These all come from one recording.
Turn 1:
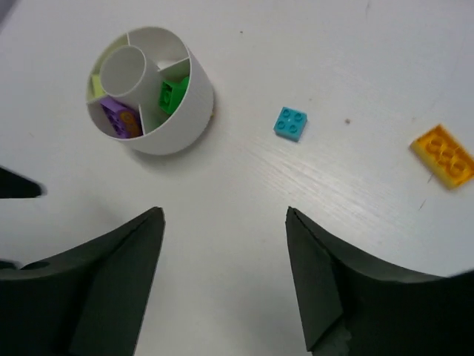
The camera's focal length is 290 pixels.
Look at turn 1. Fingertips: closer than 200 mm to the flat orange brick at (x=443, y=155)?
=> no
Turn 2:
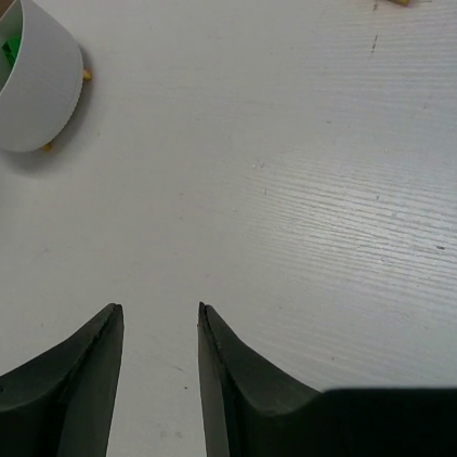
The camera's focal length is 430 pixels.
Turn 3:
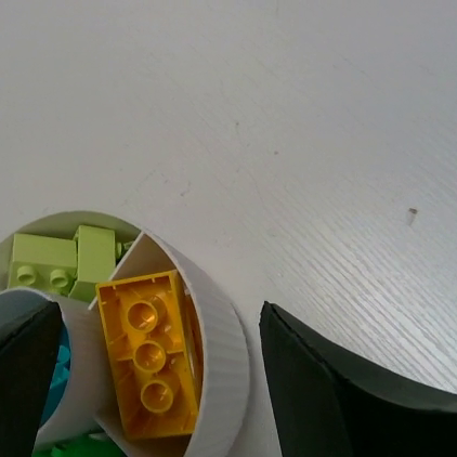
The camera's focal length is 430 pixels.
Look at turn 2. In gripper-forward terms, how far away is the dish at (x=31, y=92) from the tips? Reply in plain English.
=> That'd be 292 mm.
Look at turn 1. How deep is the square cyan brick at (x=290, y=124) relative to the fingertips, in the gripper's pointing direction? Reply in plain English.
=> 202 mm in the pointing direction.
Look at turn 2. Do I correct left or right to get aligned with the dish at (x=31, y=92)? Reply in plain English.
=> Left, as far as I can tell.
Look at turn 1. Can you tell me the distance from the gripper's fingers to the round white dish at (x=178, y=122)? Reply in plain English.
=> The round white dish at (x=178, y=122) is 214 mm away.
